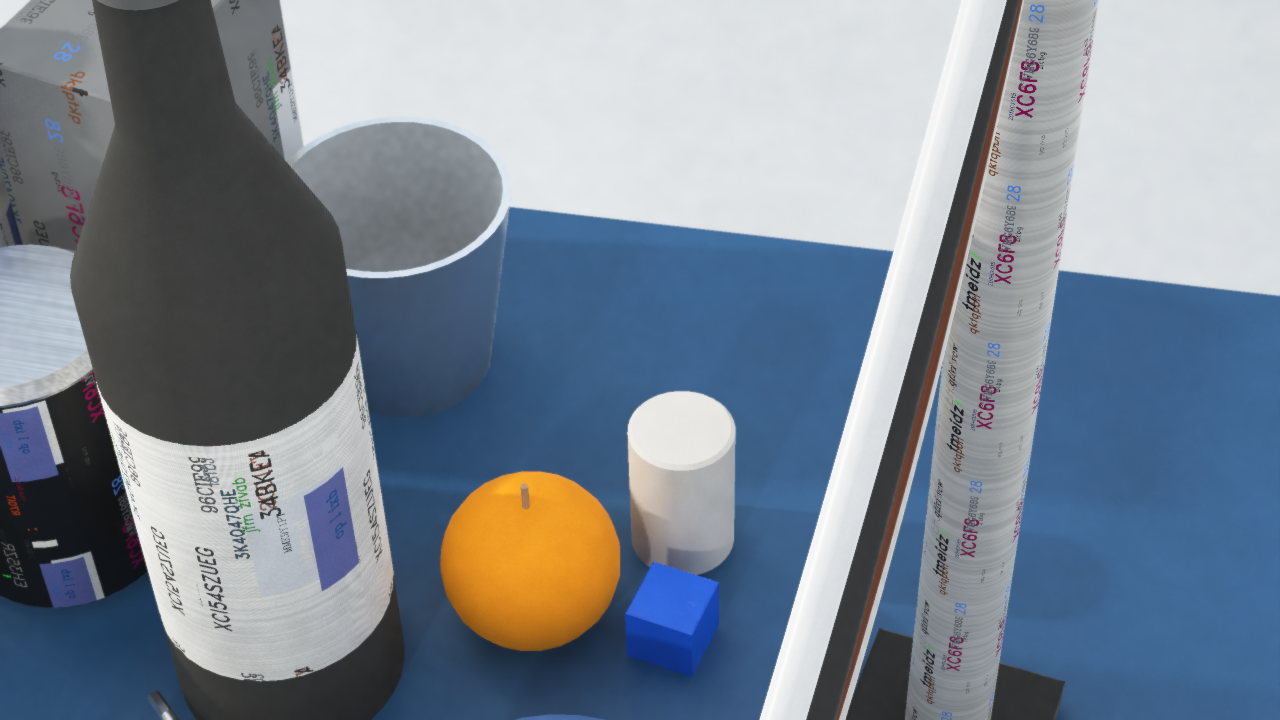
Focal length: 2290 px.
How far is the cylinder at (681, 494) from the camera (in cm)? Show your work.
True size ~ 6.3 cm
Edges: (681, 391), (681, 569)
Size in the image = 569 - 391 = 178 px
Distance from the camera = focal length * true size / size in the image = 2290 * 6.3 / 178 = 81.1 cm
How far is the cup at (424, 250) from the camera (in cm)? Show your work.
True size ~ 10.7 cm
Edges: (381, 118), (471, 393)
Size in the image = sqrt((471 - 381)**2 + (393 - 118)**2) = 289 px
Distance from the camera = focal length * true size / size in the image = 2290 * 10.7 / 289 = 84.8 cm
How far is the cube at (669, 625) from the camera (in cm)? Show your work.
True size ~ 3.2 cm
Edges: (657, 664), (687, 572)
Size in the image = sqrt((687 - 657)**2 + (664 - 572)**2) = 97 px
Distance from the camera = focal length * true size / size in the image = 2290 * 3.2 / 97 = 75.5 cm
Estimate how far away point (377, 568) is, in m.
0.722
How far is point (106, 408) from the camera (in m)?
0.657
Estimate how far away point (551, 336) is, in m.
0.881
